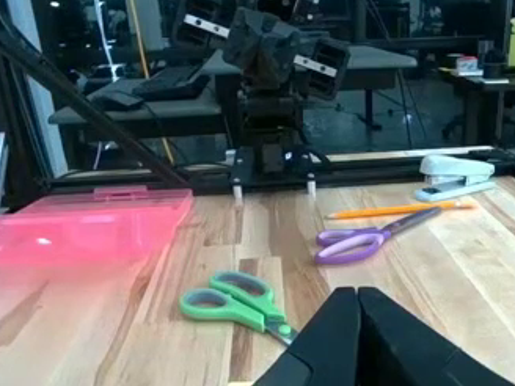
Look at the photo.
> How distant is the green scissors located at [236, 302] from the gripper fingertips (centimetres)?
35.6 centimeters.
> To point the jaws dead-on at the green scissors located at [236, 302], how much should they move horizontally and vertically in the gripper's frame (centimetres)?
7.8 centimeters to the left, 17.2 centimeters down.
